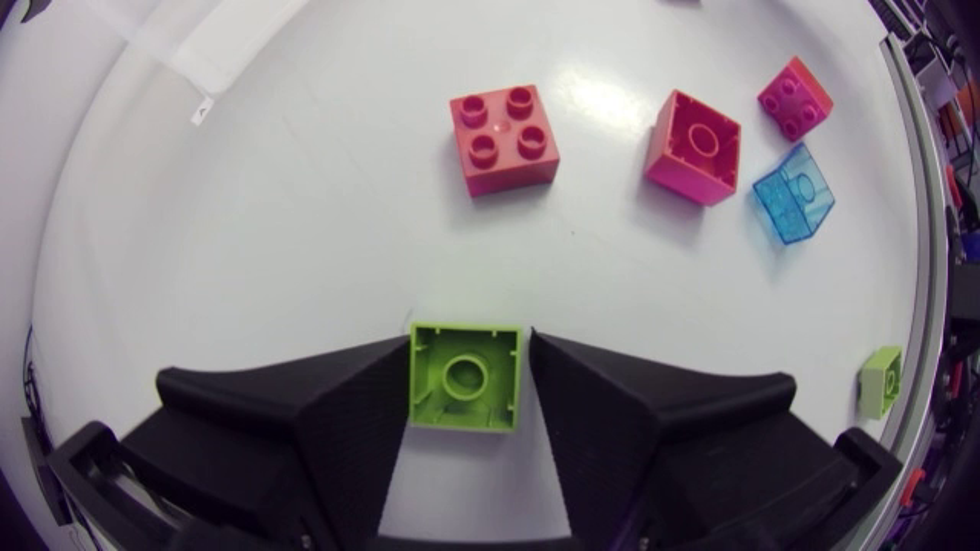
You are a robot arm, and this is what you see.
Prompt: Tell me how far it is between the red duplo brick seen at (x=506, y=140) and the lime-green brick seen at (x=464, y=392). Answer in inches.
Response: Approximately 3.2 in.

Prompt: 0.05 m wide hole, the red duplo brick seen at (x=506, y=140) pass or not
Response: Yes

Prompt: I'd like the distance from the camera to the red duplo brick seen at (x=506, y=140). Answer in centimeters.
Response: Approximately 11.0 cm.

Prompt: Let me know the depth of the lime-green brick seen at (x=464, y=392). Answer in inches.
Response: Roughly 3.8 in.

